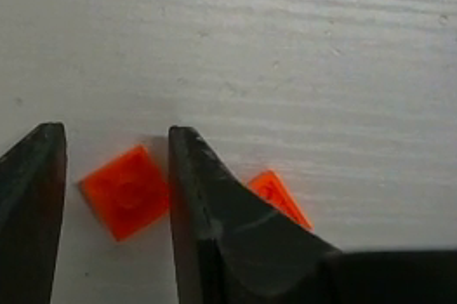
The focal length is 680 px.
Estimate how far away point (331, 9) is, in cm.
16.1
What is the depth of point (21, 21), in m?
0.155
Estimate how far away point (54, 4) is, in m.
0.156
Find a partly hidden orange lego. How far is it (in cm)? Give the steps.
Position in the image: (125, 191)
Endpoints: (109, 162), (147, 224)
Span in pixels = √((147 − 109)² + (224 − 162)²) = 73 px
Real span ≈ 1.6 cm
Depth = focal length × real span ÷ span in pixels = 680 × 1.6 ÷ 73 = 14.9 cm
